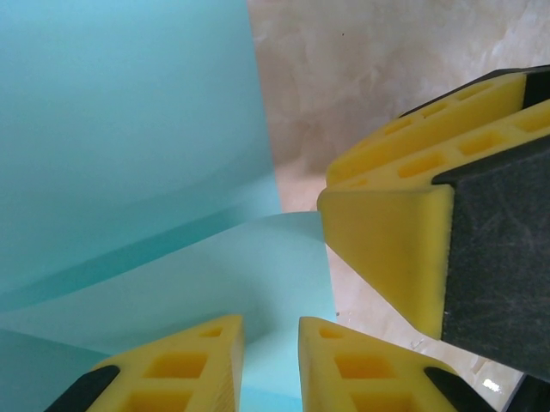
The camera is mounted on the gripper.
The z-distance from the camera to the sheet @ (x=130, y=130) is 9.3 cm.
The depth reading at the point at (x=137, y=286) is 9.8 cm.
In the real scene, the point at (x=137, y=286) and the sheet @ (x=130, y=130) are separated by 4.4 cm, point to point.
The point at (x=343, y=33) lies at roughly 13.6 cm from the camera.
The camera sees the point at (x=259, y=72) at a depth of 11.5 cm.
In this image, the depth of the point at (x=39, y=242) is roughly 8.3 cm.
